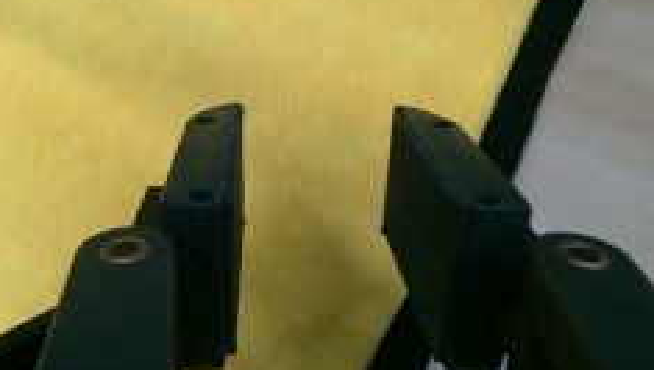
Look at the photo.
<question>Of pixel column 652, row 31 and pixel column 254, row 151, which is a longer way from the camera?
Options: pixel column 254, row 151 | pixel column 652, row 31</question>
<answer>pixel column 652, row 31</answer>
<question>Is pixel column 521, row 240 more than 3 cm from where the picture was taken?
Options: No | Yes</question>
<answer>Yes</answer>
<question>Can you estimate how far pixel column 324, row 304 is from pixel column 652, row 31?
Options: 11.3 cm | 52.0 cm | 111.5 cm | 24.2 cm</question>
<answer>11.3 cm</answer>
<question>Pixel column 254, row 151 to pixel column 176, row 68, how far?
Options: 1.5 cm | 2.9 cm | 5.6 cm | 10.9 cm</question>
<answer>2.9 cm</answer>
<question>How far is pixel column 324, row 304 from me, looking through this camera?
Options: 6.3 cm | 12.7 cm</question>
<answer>12.7 cm</answer>
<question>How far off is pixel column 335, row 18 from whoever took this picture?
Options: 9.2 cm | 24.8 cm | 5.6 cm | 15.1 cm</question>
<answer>15.1 cm</answer>
